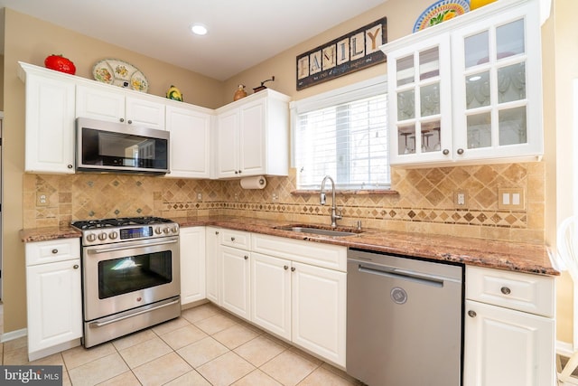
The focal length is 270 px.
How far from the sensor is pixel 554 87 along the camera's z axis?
160 cm

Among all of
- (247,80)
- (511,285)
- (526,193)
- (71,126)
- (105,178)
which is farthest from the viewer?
(247,80)

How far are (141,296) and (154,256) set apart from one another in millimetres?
357

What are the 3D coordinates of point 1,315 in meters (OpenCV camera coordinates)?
(-3.00, 1.27, 2.81)

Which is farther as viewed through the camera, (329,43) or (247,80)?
(247,80)

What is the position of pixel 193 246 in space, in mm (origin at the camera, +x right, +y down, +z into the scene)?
(-1015, 568, 2869)

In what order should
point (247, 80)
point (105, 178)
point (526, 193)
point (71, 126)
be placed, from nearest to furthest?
point (526, 193) → point (71, 126) → point (105, 178) → point (247, 80)

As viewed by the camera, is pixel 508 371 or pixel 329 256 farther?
pixel 329 256

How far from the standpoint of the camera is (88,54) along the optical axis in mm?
2732

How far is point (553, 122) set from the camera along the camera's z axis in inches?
62.2

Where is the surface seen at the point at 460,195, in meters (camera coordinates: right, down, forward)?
(1.19, 0.02, 1.87)

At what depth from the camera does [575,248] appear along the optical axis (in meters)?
1.80

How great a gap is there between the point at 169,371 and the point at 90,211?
70.3 inches

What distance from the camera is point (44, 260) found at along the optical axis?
2020mm

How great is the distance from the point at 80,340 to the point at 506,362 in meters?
2.89

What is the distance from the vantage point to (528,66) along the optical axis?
138 cm

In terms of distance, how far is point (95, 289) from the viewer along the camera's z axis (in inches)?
86.0

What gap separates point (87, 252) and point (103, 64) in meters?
1.93

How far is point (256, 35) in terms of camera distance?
2732 mm

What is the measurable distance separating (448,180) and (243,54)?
2543 mm

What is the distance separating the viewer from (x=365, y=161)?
94.3 inches

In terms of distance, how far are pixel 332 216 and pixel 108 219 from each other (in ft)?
7.55

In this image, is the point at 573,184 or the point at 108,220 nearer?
the point at 573,184
